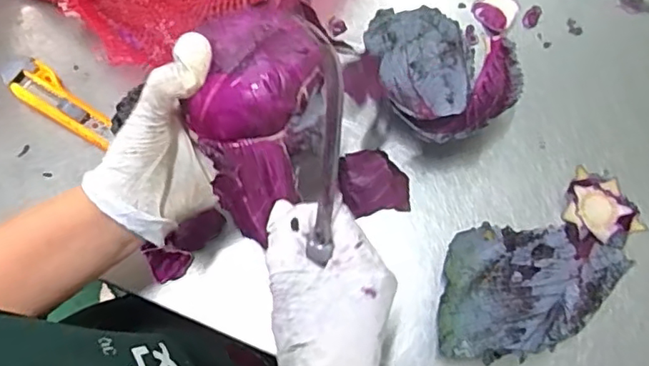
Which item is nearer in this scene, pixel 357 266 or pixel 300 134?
pixel 357 266

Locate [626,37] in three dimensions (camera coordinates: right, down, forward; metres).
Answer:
(0.285, -0.138, 0.548)

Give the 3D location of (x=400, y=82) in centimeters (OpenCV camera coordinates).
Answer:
(7.0, -9.3, 52.4)

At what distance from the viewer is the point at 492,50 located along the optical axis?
0.514 meters

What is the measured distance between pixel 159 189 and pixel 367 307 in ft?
0.501

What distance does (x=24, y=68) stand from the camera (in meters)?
0.515

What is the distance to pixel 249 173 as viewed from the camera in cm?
35.5

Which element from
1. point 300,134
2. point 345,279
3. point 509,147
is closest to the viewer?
point 345,279

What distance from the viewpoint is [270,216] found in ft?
1.171

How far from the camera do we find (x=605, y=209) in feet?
1.509

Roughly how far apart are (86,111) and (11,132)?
77 mm

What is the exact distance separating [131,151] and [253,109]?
0.084 meters

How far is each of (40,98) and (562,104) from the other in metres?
0.480

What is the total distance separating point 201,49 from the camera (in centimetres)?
34.0

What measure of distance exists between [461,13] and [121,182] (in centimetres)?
37.0

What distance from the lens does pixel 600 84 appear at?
1.756 ft

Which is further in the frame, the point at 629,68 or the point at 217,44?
the point at 629,68

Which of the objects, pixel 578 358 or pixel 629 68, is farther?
pixel 629 68

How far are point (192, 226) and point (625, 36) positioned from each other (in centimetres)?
44.0

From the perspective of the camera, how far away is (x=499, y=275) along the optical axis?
471 mm

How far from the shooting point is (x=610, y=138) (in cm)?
52.1

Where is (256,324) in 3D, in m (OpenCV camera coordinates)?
(-0.068, 0.141, 0.562)

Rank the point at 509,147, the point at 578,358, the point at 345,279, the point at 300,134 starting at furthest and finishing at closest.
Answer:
the point at 509,147
the point at 578,358
the point at 300,134
the point at 345,279
